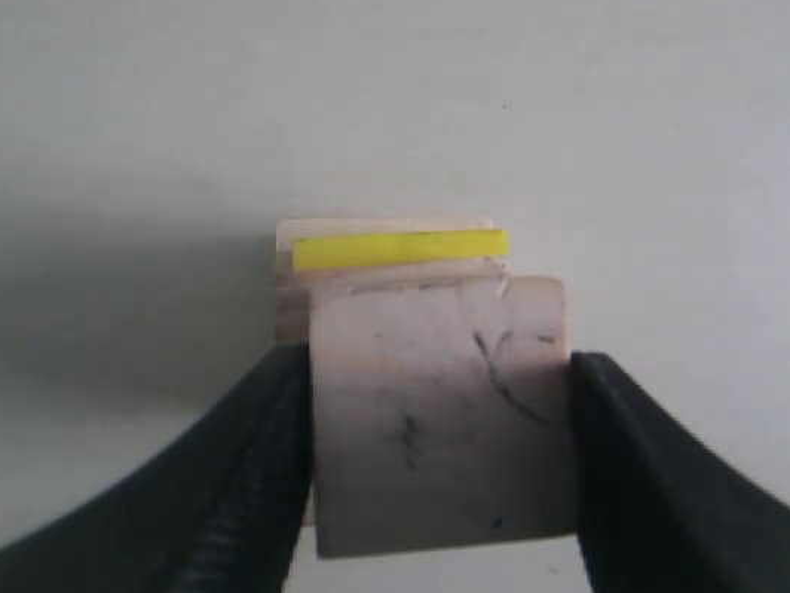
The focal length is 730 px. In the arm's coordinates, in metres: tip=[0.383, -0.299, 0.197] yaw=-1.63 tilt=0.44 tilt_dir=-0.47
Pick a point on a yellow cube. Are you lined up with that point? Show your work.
Yellow cube: at (398, 251)
Where the gripper would land: (449, 403)
Gap right in the image ≈ 0.002 m
Gap up in the image ≈ 0.023 m
Image right, in the arm's axes = (cos(yaw), sin(yaw)) = (cos(-1.63), sin(-1.63)) = (-0.059, -0.998)
Image up, in the arm's axes = (-sin(yaw), cos(yaw)) = (0.998, -0.059)
Move = gap right · image right + gap up · image up = 0.002 · (-0.059, -0.998) + 0.023 · (0.998, -0.059) = (0.023, -0.003) m
Goal = tip + move = (0.383, -0.299) + (0.023, -0.003) = (0.406, -0.302) m
Length of the move = √(0.023² + (-0.003)²) = 0.023 m
Lined up (within 0.02 m)? 0.023 ≥ 0.02, so no
